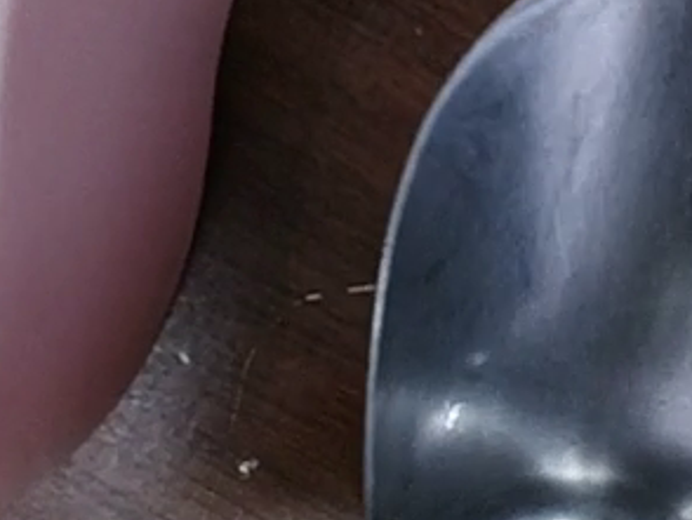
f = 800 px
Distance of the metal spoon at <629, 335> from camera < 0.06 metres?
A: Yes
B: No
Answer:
B
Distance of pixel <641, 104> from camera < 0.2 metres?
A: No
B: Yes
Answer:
B
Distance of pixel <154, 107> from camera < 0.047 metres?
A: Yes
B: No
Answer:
B
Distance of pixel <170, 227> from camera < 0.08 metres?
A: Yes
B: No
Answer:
B
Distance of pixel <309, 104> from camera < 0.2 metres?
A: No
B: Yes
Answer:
B
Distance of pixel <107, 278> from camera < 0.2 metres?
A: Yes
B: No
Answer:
A
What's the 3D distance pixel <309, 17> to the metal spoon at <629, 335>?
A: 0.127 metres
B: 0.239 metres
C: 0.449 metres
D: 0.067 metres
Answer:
D
